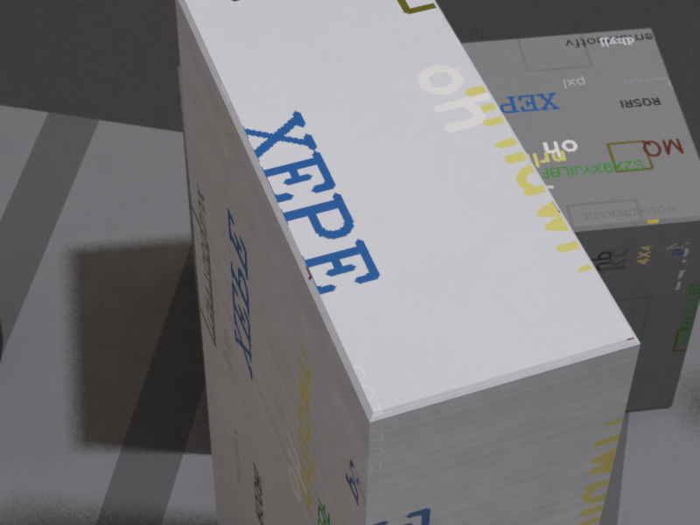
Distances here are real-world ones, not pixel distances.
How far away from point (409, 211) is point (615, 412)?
0.132 feet

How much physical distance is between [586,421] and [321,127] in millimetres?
58

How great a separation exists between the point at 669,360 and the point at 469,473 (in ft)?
0.645

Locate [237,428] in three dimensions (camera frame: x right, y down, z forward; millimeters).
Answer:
(-21, 31, 328)

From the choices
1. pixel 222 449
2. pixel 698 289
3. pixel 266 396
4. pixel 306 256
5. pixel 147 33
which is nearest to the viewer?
pixel 306 256

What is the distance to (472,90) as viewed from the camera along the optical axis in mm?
260

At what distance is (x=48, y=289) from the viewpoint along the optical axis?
464 millimetres

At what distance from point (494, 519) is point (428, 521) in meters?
0.012

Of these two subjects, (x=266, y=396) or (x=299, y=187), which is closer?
(x=299, y=187)

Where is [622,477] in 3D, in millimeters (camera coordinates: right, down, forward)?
(67, 53, 427)

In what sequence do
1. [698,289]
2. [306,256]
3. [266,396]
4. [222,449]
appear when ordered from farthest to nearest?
[698,289] → [222,449] → [266,396] → [306,256]

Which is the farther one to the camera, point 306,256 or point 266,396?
point 266,396

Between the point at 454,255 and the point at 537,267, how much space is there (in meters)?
0.011

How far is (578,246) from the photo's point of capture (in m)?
0.240

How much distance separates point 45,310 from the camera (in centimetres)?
45.9

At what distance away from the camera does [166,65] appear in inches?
59.68

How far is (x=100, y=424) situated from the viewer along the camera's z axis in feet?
1.428

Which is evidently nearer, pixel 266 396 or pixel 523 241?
pixel 523 241

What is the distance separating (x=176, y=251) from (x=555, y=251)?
24.6cm

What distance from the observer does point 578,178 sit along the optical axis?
0.393 meters

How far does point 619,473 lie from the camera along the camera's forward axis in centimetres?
42.8

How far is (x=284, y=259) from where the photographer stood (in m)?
0.246

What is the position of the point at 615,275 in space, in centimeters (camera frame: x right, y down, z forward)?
(6.1, 0.3, 39.7)
